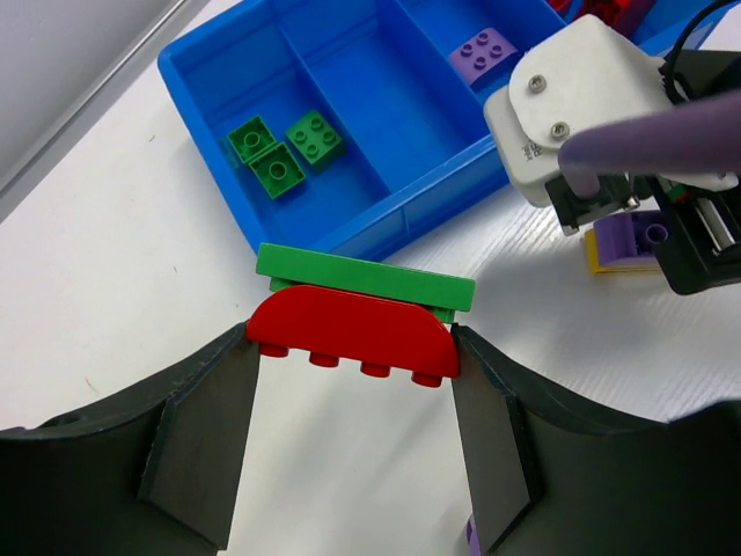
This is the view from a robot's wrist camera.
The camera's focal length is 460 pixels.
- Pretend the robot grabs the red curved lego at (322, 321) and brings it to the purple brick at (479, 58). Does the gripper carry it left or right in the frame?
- Right
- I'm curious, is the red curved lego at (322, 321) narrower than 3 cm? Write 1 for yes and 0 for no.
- 1
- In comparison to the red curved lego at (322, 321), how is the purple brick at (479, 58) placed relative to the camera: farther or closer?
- Farther
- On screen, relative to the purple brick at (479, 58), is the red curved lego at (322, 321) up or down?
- Down
